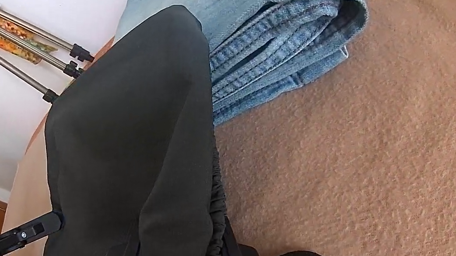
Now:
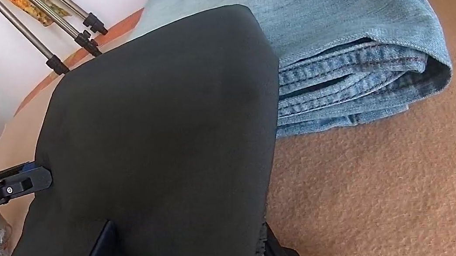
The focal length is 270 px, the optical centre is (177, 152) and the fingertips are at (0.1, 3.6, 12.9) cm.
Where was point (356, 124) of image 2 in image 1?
[302, 85]
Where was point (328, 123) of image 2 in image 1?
[275, 91]
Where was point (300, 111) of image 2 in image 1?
[242, 86]
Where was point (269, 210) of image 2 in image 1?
[235, 181]
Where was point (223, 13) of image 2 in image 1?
[163, 15]
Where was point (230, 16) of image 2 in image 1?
[168, 16]
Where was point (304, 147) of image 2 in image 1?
[258, 117]
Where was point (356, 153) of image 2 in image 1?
[305, 111]
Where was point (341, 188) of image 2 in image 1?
[295, 145]
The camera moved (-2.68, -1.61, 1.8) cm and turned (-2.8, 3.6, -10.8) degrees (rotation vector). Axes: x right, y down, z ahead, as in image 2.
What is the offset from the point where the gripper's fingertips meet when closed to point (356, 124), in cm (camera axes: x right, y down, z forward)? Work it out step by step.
Match in image 1: (302, 85)
Lens distortion: too large to triangulate
Depth by eye: about 11.7 cm
Right of the camera: about 9.3 cm
Down from the camera: about -1.4 cm
From the fingertips = (right, down, depth) - fingertips = (9.3, -1.4, 11.7) - (0.1, 3.6, 12.9) = (9.2, -5.0, -1.2) cm
Between the fingers? no
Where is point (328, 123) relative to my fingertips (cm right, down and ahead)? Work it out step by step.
Match in image 1: (275, 91)
Lens distortion: too large to triangulate
Depth by eye: about 12.4 cm
Right of the camera: about 7.8 cm
Down from the camera: about -1.5 cm
From the fingertips = (right, down, depth) - fingertips = (7.8, -1.5, 12.4) - (0.1, 3.6, 12.9) = (7.7, -5.1, -0.5) cm
Between the fingers? no
